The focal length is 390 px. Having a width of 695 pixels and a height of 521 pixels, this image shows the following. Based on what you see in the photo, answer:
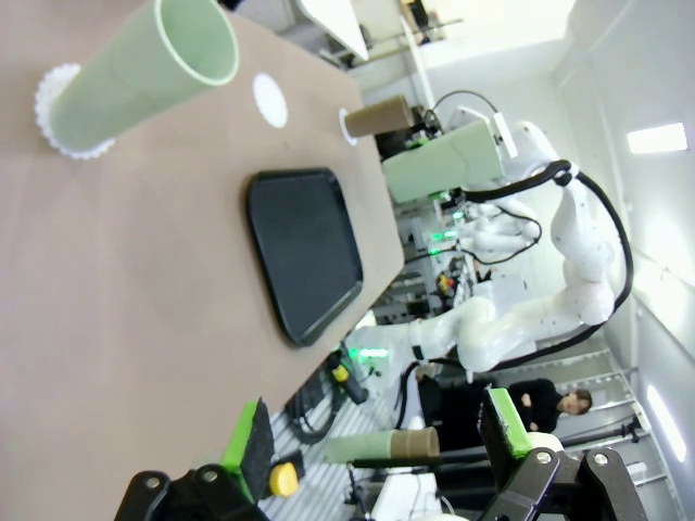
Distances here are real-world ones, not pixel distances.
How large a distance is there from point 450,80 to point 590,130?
67.24 inches

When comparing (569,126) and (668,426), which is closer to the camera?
(668,426)

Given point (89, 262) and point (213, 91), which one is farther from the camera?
point (213, 91)

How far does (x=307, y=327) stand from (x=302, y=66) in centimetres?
55.0

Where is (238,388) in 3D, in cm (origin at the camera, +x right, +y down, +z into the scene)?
(-12.6, 14.1, 43.4)

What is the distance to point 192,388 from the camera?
0.371 metres

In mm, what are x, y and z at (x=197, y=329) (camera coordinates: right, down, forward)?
(-158, 66, 396)

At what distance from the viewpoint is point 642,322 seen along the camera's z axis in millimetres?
3238

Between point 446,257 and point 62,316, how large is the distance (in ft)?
8.280

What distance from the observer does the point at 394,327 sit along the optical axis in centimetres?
110.4

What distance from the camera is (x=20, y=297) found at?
0.220 m

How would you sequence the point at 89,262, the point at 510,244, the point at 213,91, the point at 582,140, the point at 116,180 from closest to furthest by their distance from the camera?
the point at 89,262
the point at 116,180
the point at 213,91
the point at 510,244
the point at 582,140

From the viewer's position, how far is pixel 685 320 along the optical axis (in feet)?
7.974

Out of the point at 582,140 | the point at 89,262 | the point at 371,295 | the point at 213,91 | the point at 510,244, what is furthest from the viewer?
the point at 582,140

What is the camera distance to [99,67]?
0.215 metres

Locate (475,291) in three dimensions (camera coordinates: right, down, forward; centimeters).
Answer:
(89.4, 17.3, 266.6)

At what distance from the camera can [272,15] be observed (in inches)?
72.39

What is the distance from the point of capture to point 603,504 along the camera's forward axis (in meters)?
0.069

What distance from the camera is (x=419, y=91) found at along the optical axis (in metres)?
3.496

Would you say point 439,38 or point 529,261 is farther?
point 529,261

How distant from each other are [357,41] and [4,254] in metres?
1.383

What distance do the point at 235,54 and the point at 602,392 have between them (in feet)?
14.925

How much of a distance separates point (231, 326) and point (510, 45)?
386.3 cm
